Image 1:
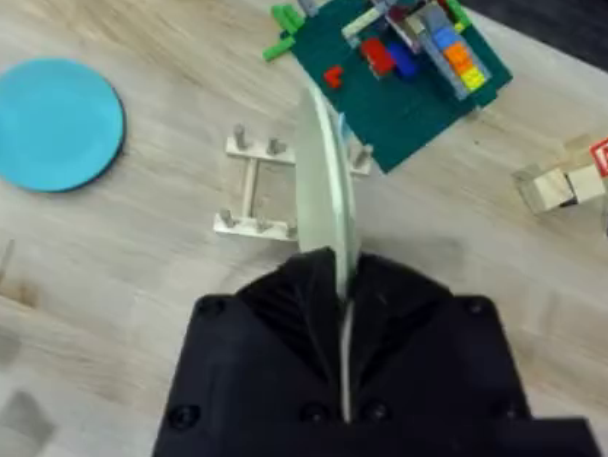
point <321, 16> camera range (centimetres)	49
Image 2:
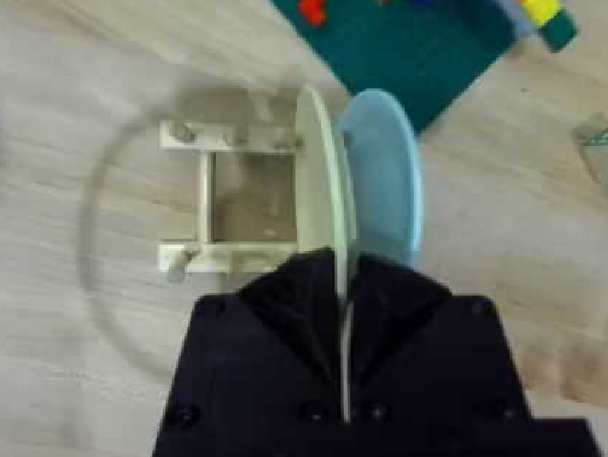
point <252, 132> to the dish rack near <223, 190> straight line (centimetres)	4
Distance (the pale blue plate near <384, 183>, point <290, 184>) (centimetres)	9
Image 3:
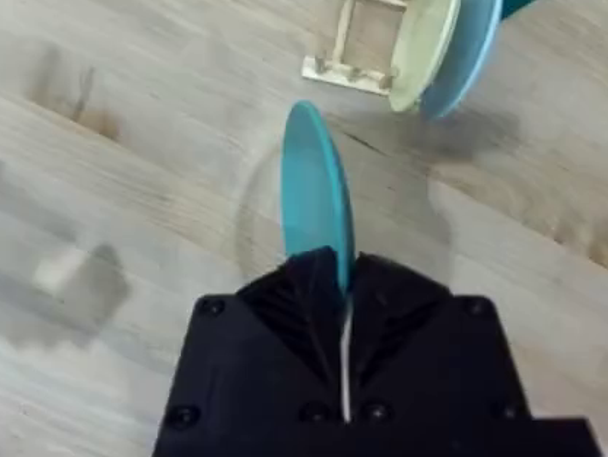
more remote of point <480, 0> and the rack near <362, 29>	rack near <362, 29>
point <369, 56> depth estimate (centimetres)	42
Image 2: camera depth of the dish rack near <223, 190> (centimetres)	31
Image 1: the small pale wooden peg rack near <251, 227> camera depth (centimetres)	45
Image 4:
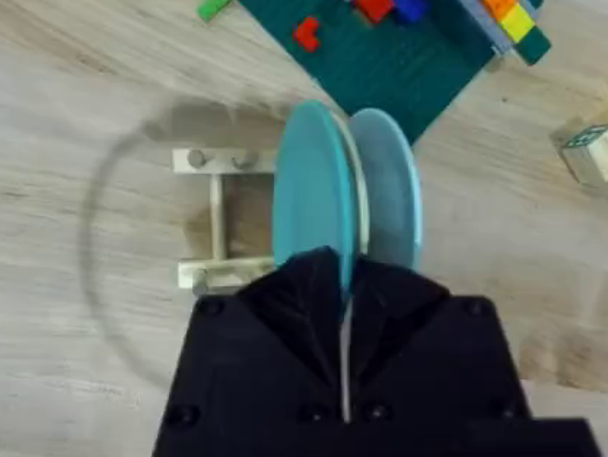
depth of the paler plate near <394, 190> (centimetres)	25
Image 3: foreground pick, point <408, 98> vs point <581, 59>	point <408, 98>
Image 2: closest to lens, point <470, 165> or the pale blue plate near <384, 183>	pale blue plate near <384, 183>
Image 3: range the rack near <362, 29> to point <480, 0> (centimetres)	12
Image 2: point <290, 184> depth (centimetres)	32
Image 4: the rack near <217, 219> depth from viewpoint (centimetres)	32
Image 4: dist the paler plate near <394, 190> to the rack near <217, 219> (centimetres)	12
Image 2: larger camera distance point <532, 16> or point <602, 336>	point <602, 336>
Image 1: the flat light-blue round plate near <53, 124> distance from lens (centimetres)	46
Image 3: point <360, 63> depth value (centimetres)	42
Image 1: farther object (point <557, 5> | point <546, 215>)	point <557, 5>
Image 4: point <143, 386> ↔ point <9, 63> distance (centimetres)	20
